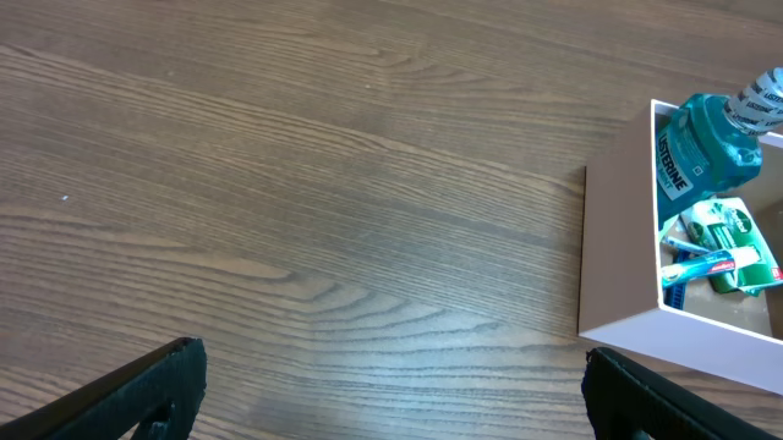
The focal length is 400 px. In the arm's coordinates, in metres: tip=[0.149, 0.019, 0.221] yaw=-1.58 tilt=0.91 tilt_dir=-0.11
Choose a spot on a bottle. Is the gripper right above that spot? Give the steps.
Bottle: pixel (707, 150)
Going straight down, the gripper lands at: (352, 396)
Offset right in the picture ≈ 0.246 m
Offset up in the picture ≈ 0.164 m
Picture right, in the arm's axes = (cos(yaw), sin(yaw)) = (cos(-1.58), sin(-1.58)) = (-0.009, -1.000)
Picture up, in the arm's axes = (-sin(yaw), cos(yaw)) = (1.000, -0.009)
Move = offset right * picture right + offset up * picture up = 0.246 * (-0.009, -1.000) + 0.164 * (1.000, -0.009) = (0.162, -0.247) m
Target = tip + move = (0.149, 0.019) + (0.162, -0.247) = (0.311, -0.228) m
Length of the move = sqrt(0.162^2 + (-0.247)^2) = 0.295 m
Lined up (within 0.02 m)? 0.295 >= 0.02, so no
